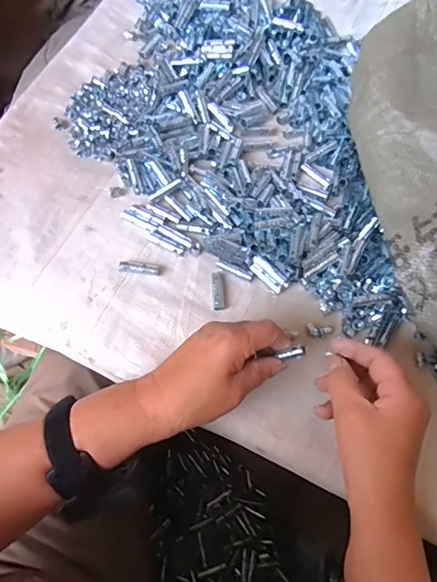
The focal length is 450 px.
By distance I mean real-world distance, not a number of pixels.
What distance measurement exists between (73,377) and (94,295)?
0.430ft

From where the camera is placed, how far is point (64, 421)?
0.349 m

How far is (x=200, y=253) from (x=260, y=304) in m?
0.086

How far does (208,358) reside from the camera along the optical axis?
34.9 centimetres

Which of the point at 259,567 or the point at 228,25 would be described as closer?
the point at 228,25

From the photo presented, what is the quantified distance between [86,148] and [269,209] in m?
0.228

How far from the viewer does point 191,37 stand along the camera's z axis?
1.913 ft

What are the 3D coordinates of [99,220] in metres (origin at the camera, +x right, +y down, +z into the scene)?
(-0.132, -0.079, 0.498)

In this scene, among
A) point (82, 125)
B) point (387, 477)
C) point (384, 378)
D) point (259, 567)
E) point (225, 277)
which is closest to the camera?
point (387, 477)

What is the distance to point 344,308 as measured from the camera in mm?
474

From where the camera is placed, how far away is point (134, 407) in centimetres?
34.6

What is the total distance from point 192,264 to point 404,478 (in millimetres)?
281

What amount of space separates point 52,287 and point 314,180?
0.319 meters

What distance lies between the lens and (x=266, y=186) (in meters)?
0.509

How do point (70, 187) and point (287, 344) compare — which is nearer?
point (287, 344)

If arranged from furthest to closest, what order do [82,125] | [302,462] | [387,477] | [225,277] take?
1. [82,125]
2. [225,277]
3. [302,462]
4. [387,477]

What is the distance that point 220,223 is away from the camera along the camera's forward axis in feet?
1.606

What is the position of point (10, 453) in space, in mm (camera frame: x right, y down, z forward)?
(-154, 120, 331)

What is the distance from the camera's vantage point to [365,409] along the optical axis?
1.119 feet

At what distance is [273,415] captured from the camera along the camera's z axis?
424mm

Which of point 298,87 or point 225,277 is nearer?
point 225,277

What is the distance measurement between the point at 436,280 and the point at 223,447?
18.12 inches

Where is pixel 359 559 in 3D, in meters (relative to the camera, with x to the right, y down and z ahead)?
(0.101, 0.192, 0.320)
